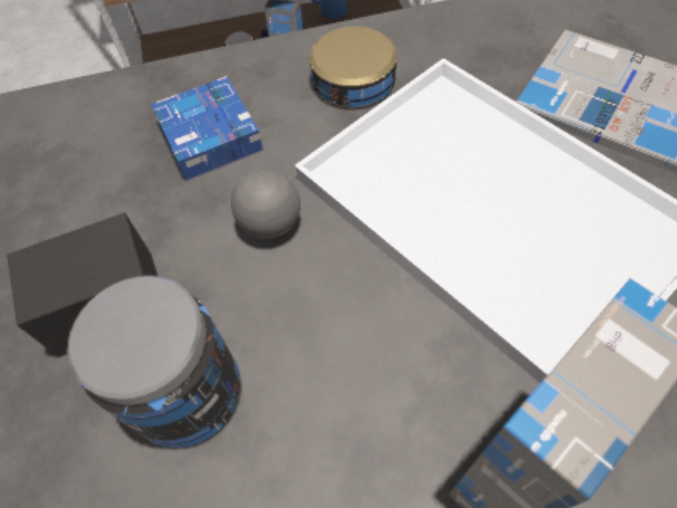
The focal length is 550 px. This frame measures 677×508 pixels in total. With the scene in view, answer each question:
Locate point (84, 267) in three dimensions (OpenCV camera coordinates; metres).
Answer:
(-0.180, 0.009, 0.389)

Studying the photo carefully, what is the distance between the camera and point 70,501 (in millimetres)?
362

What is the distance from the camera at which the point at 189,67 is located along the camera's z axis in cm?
59.0

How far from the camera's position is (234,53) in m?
0.599

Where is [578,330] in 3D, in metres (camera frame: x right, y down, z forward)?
(0.178, 0.057, 0.408)

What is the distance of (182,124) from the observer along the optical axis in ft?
1.662

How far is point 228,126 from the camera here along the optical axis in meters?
0.503

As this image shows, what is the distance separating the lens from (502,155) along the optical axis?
19.73 inches

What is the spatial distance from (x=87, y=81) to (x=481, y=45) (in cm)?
41.7

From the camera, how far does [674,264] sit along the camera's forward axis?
0.434m

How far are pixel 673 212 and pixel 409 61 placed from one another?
289 millimetres

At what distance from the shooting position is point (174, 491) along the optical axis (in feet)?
1.190

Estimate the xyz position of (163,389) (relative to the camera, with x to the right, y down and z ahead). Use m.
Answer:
(-0.095, 0.074, 0.296)

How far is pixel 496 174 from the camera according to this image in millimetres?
490

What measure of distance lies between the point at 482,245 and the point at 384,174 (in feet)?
0.359

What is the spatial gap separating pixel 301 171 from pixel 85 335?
0.778 ft
